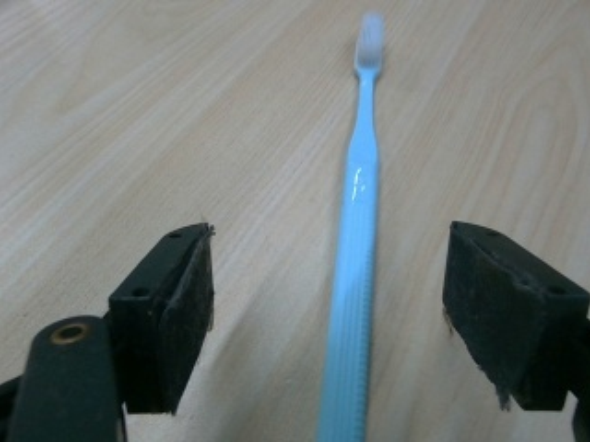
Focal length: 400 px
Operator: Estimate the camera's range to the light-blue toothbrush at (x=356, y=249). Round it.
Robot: The light-blue toothbrush at (x=356, y=249) is at a depth of 0.13 metres.
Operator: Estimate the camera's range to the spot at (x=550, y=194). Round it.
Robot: The spot at (x=550, y=194) is at a depth of 0.15 metres.
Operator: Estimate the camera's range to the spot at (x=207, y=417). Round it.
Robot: The spot at (x=207, y=417) is at a depth of 0.11 metres.
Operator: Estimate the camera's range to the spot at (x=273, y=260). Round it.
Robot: The spot at (x=273, y=260) is at a depth of 0.14 metres.
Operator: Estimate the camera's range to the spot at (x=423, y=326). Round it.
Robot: The spot at (x=423, y=326) is at a depth of 0.12 metres.
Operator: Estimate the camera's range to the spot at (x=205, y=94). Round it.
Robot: The spot at (x=205, y=94) is at a depth of 0.18 metres.
